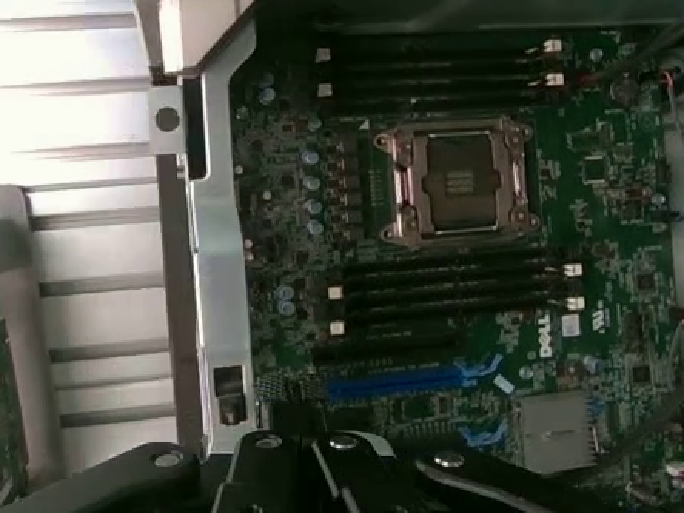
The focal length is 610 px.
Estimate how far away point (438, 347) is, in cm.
36.5
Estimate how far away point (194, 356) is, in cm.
35.0
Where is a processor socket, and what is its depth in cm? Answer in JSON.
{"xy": [461, 184], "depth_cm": 36.9}
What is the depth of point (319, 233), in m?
0.35
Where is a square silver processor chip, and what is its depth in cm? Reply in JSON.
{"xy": [553, 421], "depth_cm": 36.9}
